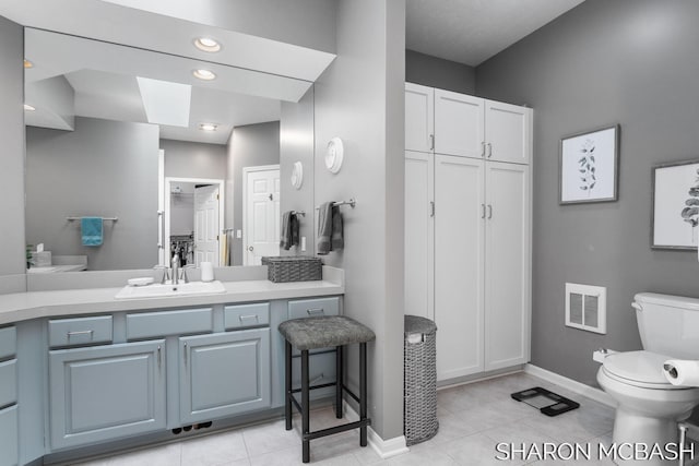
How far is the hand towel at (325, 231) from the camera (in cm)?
230.3
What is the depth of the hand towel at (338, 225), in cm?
231.2
